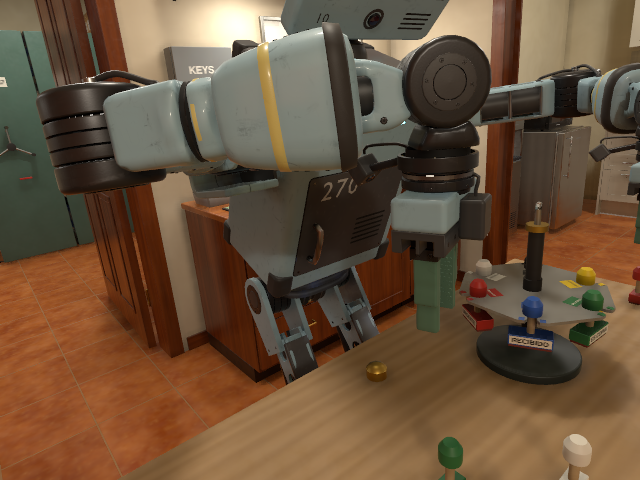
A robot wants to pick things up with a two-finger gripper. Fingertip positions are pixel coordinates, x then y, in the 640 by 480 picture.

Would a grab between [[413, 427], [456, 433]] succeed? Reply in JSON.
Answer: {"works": false, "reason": "misses"}

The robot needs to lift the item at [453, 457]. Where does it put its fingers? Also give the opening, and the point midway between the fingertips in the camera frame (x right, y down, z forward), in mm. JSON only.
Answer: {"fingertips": [[426, 465], [474, 474]], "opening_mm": 44, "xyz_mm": [125, 220, 410]}

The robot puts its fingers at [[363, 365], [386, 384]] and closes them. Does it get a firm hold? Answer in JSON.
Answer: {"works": true}

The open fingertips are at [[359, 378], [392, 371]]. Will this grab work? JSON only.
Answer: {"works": true}

